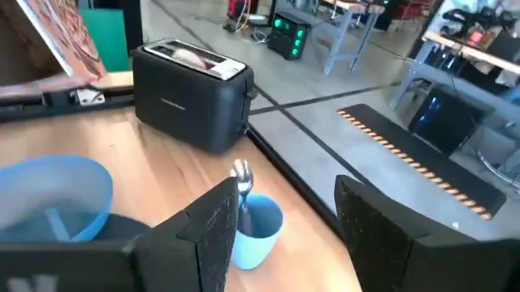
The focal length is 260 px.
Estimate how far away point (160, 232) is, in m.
0.063
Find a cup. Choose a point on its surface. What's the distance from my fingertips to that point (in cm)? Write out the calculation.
Where the fingertips would meet: pixel (284, 189), depth ≈ 10.9 cm
Cup: pixel (253, 246), depth ≈ 34.1 cm
Ahead = object depth − fingertip depth = 34.1 − 10.9 = 23.2 cm
Right of the fingertips ≈ -1.8 cm
Down from the fingertips ≈ 11.3 cm
Total distance = √(ahead² + right² + down²) = √(23.2² + (-1.8)² + 11.3²) = 25.9 cm
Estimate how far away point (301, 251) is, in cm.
44.3
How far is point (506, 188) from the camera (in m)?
2.202
